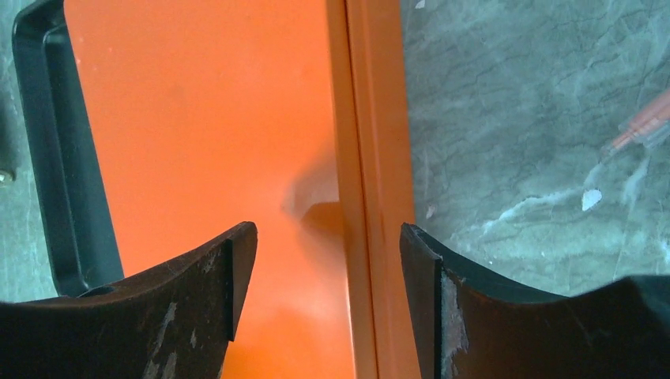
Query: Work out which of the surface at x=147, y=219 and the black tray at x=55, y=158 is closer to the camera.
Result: The surface at x=147, y=219
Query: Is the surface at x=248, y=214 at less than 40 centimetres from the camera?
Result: Yes
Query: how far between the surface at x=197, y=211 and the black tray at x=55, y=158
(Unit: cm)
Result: 34.6 centimetres
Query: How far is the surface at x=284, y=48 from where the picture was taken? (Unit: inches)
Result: 6.0 inches
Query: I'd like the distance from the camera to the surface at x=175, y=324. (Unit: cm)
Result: 8.1 centimetres
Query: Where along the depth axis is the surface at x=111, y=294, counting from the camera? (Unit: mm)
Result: 74 millimetres
